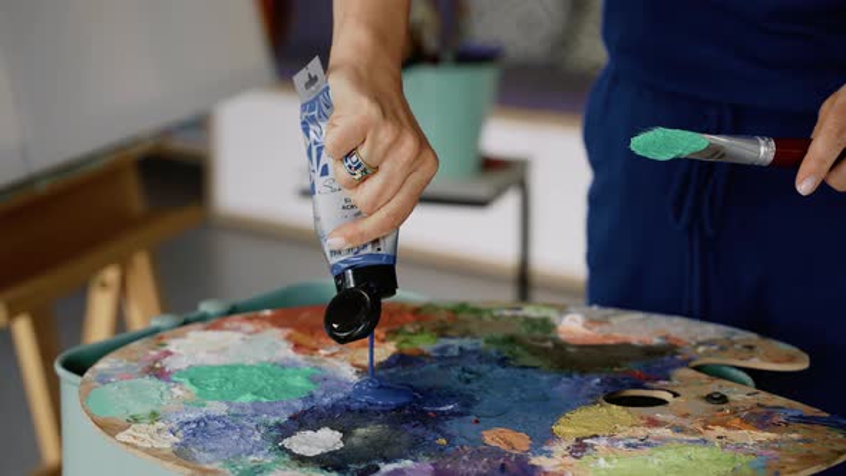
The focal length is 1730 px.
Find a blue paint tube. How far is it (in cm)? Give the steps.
Location: (340, 210)
Opposite edges: (306, 66), (366, 336)
Span in pixels = sqrt((366 - 306)**2 + (336 - 66)**2) = 277 px
Real span ~ 16.9 cm
Distance = focal length * real span / span in pixels = 1730 * 16.9 / 277 = 105.5 cm
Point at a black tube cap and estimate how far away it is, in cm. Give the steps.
Location: (359, 301)
Opposite edges: (333, 339), (385, 265)
Span in pixels = sqrt((385 - 333)**2 + (339 - 265)**2) = 90 px
Real span ~ 5.4 cm
Distance = focal length * real span / span in pixels = 1730 * 5.4 / 90 = 103.8 cm
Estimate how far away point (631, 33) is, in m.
1.136
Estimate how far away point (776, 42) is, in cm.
109.3
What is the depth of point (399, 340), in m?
1.154
